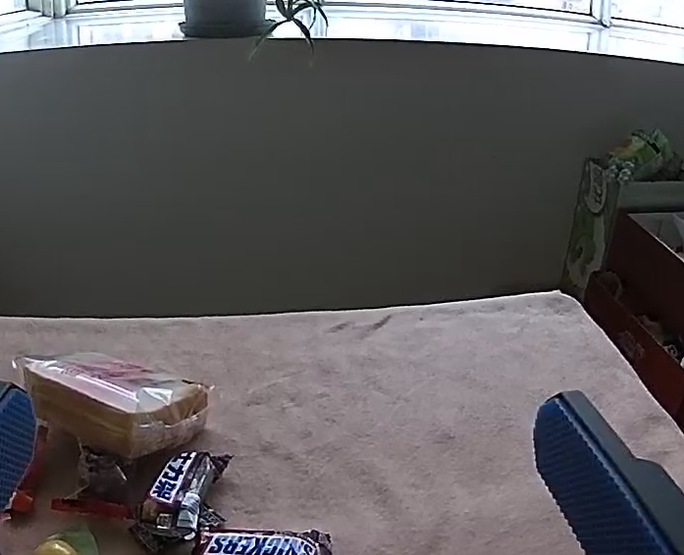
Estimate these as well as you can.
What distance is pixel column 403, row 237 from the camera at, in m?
Approx. 1.014 m
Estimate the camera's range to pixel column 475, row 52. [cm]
Approx. 88.1 cm
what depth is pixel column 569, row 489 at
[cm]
Approx. 9.8 cm
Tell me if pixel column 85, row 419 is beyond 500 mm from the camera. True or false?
False
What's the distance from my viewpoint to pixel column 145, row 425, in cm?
Approx. 32.9 cm
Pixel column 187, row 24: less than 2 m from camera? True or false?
True
